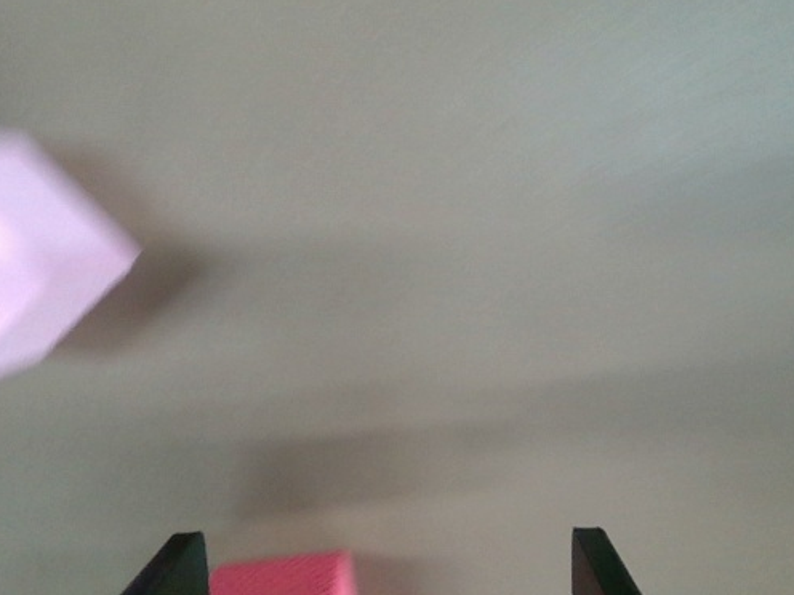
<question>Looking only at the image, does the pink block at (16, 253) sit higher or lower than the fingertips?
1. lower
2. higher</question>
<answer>2.</answer>
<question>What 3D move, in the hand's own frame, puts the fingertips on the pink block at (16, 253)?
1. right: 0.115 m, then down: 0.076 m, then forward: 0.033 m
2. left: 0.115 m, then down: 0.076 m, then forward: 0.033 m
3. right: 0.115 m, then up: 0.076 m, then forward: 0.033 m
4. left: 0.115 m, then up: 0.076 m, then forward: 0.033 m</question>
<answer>4.</answer>
